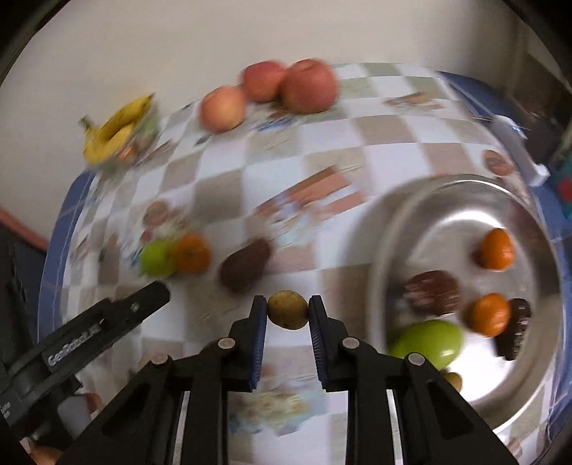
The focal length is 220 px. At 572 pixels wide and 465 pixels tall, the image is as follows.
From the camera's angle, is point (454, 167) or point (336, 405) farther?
point (454, 167)

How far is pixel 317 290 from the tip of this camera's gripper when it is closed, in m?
0.050

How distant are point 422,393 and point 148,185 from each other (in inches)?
14.36

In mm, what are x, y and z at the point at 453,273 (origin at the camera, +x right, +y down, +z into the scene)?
(144, 23, 146)

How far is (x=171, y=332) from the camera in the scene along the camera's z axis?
186 mm

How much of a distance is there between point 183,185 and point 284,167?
0.131 metres

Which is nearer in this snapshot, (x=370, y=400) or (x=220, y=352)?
(x=370, y=400)

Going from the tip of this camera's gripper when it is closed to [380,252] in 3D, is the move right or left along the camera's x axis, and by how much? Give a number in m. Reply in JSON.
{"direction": "right", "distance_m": 0.064}

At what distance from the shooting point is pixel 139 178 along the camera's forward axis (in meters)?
0.293

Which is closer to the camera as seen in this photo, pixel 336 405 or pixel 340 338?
pixel 340 338

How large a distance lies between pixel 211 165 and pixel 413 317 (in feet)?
0.872

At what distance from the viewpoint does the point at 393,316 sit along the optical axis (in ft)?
0.465

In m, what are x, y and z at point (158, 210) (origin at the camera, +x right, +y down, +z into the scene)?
(-0.164, -0.045, 0.249)

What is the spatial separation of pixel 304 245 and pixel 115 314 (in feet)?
0.495

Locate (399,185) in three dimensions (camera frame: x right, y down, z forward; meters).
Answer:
(0.108, -0.057, 0.182)

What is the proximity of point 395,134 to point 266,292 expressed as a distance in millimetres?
215

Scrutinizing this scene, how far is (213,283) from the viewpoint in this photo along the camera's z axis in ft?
0.643

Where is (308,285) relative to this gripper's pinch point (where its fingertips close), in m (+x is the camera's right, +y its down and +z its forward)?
(0.018, -0.004, 0.046)

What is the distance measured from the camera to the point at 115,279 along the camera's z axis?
0.762 feet

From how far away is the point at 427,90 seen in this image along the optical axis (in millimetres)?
230

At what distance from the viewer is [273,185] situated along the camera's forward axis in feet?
0.698

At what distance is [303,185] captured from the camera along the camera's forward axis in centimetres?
20.4

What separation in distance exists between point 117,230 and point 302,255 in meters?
0.282

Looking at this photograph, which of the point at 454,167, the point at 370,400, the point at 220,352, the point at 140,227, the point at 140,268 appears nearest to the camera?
the point at 370,400

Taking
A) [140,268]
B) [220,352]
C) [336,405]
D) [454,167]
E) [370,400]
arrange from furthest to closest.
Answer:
[140,268], [454,167], [336,405], [220,352], [370,400]

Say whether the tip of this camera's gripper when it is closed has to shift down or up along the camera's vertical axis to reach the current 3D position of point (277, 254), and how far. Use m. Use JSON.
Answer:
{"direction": "up", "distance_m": 0.029}

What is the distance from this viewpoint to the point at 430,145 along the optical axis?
0.184m
